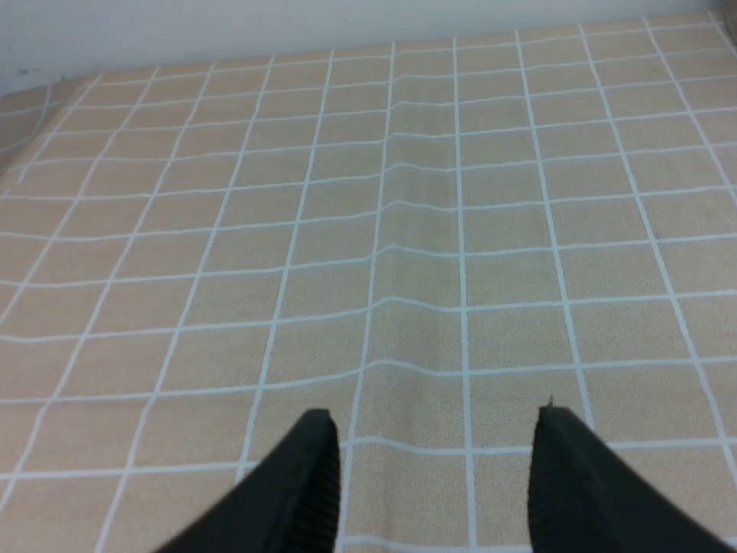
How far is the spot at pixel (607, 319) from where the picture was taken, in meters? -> 0.307
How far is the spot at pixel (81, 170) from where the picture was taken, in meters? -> 0.471
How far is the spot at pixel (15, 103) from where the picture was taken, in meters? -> 0.584
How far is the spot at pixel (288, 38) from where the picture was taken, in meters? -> 0.571
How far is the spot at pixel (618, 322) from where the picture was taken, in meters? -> 0.305
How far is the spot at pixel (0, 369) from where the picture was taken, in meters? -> 0.344
